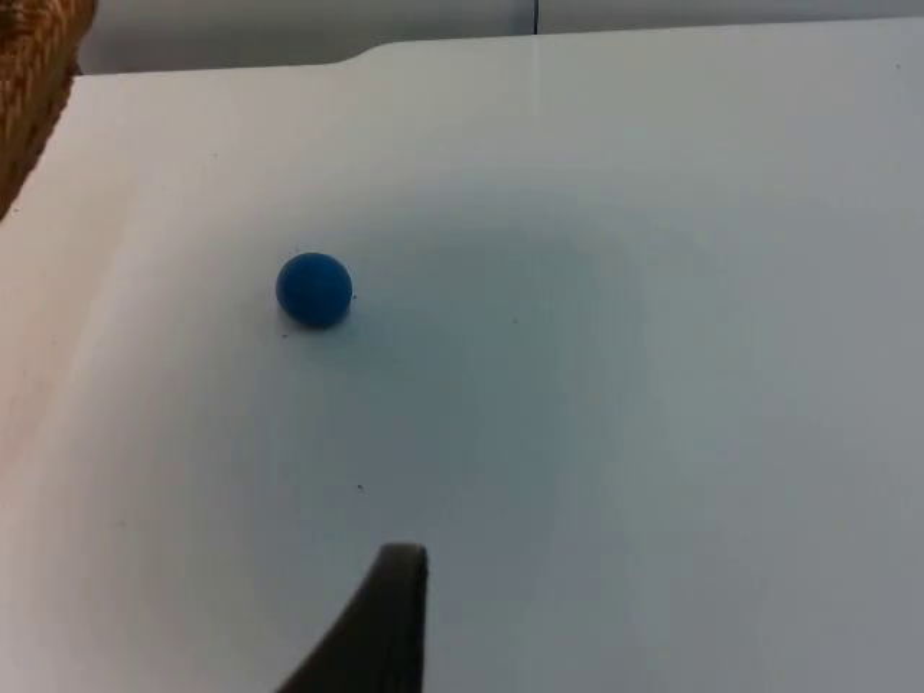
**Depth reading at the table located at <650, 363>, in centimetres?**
48.8 cm or so.

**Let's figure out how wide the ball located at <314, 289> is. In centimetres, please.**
It measures about 4.3 cm.

